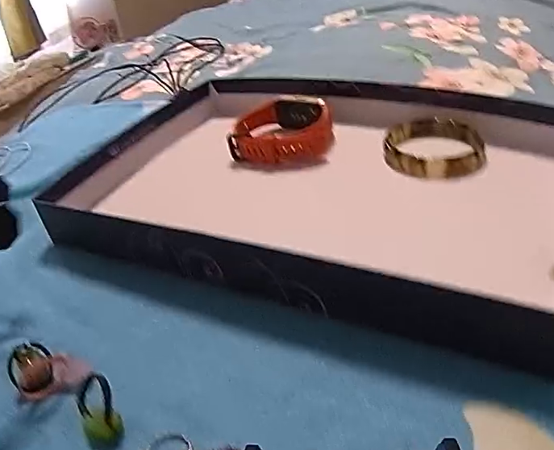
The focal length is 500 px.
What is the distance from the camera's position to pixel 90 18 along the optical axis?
2448 mm

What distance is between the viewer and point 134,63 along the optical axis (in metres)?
1.06

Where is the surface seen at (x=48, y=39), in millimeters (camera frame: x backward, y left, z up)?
(-2454, 1288, 1098)

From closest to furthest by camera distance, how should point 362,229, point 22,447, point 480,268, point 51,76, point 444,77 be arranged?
1. point 22,447
2. point 480,268
3. point 362,229
4. point 444,77
5. point 51,76

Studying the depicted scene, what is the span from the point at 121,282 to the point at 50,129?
35.1 centimetres

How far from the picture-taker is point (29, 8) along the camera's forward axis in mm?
2183

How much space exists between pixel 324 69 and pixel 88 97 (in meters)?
0.55

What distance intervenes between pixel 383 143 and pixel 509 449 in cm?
22.0

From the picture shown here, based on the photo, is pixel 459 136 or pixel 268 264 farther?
pixel 459 136

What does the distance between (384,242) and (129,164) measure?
7.99 inches

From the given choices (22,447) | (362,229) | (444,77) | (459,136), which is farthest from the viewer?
(444,77)

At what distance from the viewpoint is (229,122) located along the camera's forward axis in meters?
0.39

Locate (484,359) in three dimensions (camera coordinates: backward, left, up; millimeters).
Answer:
(-161, -74, -46)

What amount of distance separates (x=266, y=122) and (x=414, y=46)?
36.1cm

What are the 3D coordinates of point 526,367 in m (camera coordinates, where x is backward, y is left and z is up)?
(-0.152, -0.087, -0.047)

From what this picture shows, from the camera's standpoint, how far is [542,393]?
0.478 ft

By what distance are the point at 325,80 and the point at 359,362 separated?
235 millimetres

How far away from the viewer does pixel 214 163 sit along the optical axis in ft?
1.09

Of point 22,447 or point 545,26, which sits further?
point 545,26

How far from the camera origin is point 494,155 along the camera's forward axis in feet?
0.92

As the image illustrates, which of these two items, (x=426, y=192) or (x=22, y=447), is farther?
(x=426, y=192)

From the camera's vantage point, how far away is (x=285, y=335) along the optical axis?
7.62 inches

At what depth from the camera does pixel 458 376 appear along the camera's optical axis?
0.524 ft
